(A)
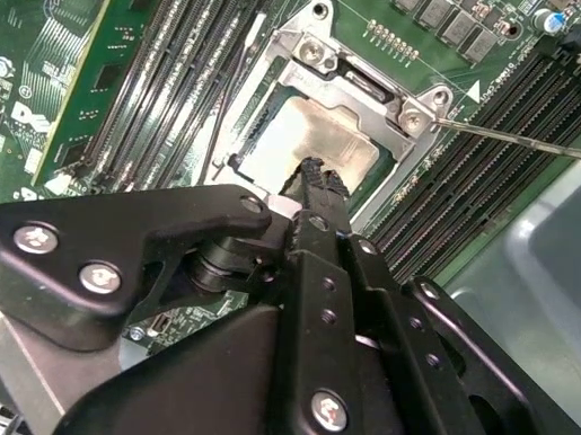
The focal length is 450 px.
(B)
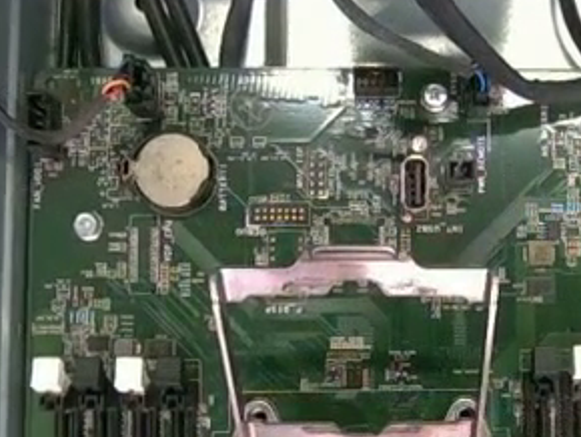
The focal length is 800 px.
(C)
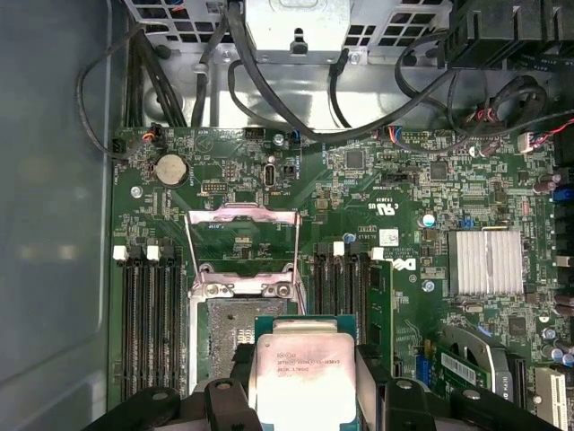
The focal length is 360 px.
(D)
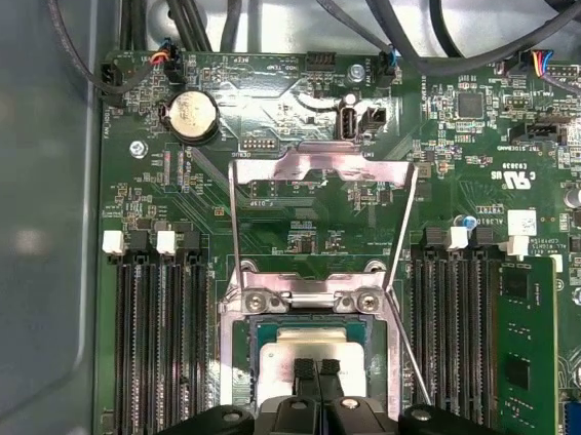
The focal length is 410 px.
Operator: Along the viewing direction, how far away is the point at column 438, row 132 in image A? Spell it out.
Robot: Eighteen centimetres
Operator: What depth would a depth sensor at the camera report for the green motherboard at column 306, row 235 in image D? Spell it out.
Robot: Eighteen centimetres
